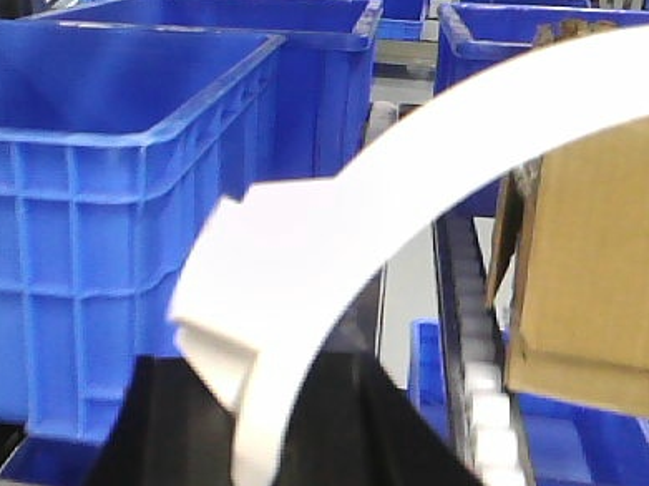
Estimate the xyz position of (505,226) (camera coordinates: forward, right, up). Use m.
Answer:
(0.512, 0.110, 0.011)

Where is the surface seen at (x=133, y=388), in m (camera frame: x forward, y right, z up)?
(0.102, -0.024, -0.018)

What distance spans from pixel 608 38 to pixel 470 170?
0.101ft

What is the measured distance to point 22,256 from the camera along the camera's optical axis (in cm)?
37.9

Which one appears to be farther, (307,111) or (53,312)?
(307,111)

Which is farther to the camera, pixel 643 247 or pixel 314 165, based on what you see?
pixel 314 165

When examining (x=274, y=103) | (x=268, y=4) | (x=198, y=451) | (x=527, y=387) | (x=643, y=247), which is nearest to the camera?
(x=198, y=451)

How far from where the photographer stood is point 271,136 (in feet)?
2.473

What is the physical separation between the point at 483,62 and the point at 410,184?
26.80 inches

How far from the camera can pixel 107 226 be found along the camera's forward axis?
0.376 metres

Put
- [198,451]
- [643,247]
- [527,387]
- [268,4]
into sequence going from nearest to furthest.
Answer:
[198,451], [643,247], [527,387], [268,4]

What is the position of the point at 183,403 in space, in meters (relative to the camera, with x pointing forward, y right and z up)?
(0.099, -0.017, -0.019)

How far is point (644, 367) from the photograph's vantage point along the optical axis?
1.570ft

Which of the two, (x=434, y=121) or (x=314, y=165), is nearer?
(x=434, y=121)

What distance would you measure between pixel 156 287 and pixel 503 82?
0.322m

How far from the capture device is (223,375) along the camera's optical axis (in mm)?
99

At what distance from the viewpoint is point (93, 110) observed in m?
0.783

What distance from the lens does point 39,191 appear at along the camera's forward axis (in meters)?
0.367

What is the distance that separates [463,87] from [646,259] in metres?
0.380

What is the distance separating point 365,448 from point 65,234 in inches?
12.14

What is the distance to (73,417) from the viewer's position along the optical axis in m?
0.414

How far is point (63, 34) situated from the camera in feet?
2.479

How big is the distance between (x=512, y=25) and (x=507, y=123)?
3.134ft
